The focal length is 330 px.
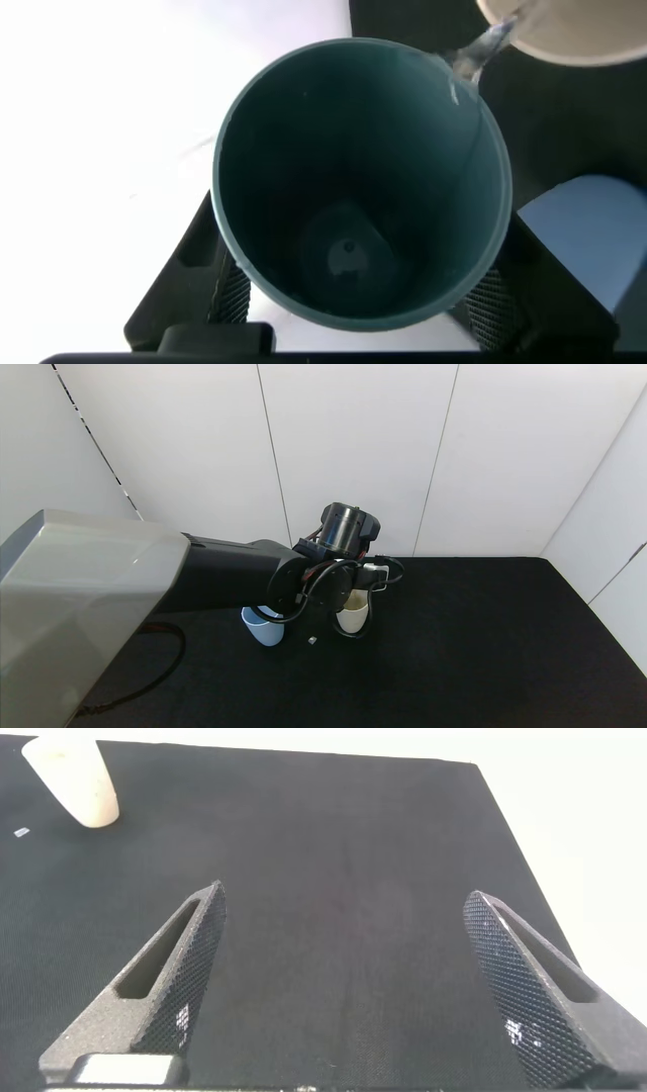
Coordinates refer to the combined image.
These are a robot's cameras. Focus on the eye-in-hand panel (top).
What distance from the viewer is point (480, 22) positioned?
224 mm

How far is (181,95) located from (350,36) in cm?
21.9

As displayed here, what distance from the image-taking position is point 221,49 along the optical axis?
38.5 cm

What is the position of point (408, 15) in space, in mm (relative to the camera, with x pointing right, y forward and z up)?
(77, 277, 141)

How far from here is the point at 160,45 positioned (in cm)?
38.3

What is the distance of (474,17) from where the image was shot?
22.6cm

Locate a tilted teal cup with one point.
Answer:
(359,181)

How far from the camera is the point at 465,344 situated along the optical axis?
0.550 m

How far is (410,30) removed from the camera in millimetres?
282

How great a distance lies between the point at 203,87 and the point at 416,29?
0.260 metres

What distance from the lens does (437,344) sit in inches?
22.04

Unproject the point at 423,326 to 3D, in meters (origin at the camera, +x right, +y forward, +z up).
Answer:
(0.190, 0.582, -0.260)

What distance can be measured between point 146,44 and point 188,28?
56 millimetres

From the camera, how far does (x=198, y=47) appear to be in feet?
1.261
